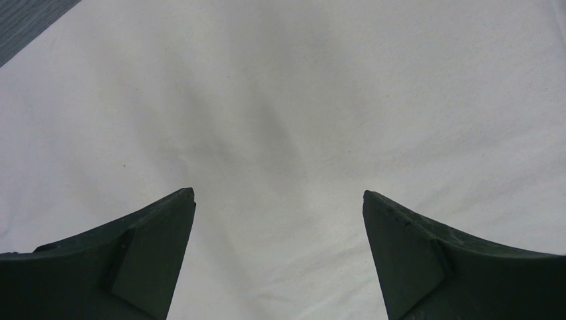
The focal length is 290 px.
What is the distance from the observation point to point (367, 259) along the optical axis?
0.821 feet

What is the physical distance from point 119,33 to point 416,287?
0.279 metres

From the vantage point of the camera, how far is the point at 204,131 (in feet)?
0.818

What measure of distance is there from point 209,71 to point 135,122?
86 mm

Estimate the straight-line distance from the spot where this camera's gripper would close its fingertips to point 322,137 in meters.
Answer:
0.098

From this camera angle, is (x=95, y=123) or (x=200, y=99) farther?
(x=95, y=123)

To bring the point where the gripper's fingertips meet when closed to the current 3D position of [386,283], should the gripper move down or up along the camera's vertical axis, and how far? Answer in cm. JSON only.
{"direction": "down", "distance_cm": 3.2}

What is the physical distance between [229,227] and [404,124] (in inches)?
6.86

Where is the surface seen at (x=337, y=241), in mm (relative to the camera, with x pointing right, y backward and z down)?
(48, -251, 69)

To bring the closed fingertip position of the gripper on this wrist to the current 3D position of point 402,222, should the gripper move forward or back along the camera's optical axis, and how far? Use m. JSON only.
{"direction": "back", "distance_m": 0.048}

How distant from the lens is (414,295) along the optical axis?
93 mm

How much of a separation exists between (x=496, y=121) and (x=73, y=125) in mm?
360

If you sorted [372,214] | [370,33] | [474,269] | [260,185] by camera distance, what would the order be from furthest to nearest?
[260,185], [370,33], [372,214], [474,269]

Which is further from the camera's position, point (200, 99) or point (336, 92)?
point (200, 99)

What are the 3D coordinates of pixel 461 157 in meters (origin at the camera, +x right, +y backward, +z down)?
(0.137, -0.218, -0.003)

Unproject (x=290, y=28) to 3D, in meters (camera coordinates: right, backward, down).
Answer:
(0.006, -0.218, -0.102)

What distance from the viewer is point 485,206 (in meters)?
0.223

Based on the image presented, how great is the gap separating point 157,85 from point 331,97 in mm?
148

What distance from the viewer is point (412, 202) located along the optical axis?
23.3 cm

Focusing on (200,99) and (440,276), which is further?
(200,99)

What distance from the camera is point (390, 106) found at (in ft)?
0.718

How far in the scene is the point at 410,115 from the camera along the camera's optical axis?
0.715ft

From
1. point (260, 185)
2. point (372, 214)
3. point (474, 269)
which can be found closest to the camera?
point (474, 269)

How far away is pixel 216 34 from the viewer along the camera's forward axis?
9.01 inches

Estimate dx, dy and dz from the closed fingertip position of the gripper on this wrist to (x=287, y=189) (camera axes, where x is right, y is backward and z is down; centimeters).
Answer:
(0.6, -9.9, 0.5)

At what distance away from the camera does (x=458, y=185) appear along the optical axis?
0.732ft

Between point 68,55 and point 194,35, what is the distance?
123mm
